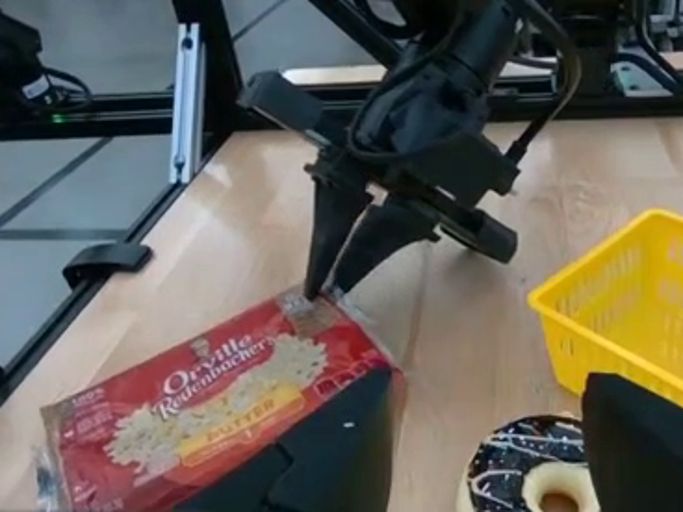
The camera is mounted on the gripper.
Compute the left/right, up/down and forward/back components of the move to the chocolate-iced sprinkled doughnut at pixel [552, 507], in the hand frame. The fingertips need to go 40 millimeters to the right, 112 millimeters down and 100 millimeters forward.
